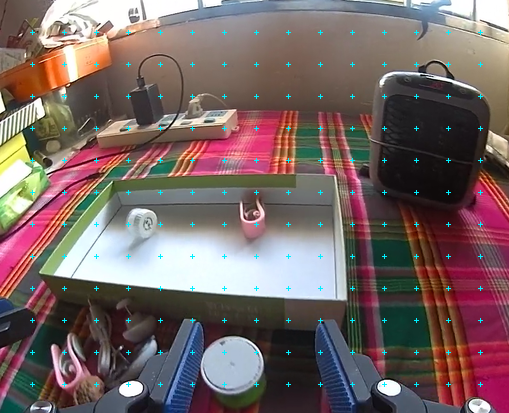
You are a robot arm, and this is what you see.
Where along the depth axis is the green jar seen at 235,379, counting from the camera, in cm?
around 14.4 cm
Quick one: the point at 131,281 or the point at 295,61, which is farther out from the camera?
the point at 295,61
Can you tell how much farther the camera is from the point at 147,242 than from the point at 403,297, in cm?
around 7.7 cm
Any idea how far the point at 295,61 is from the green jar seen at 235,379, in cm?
around 58.3 cm
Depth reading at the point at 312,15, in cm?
around 51.9 cm
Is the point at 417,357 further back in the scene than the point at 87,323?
no
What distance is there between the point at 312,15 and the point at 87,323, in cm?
around 60.2 cm
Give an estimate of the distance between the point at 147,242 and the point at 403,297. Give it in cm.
around 22.9 cm
